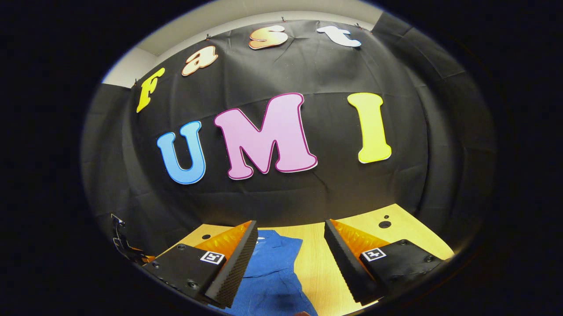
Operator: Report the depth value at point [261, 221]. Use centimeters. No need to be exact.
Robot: 63
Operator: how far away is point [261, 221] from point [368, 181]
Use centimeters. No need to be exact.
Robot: 54
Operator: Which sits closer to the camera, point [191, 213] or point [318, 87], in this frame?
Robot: point [318, 87]
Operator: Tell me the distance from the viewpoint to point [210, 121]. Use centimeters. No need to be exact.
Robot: 52
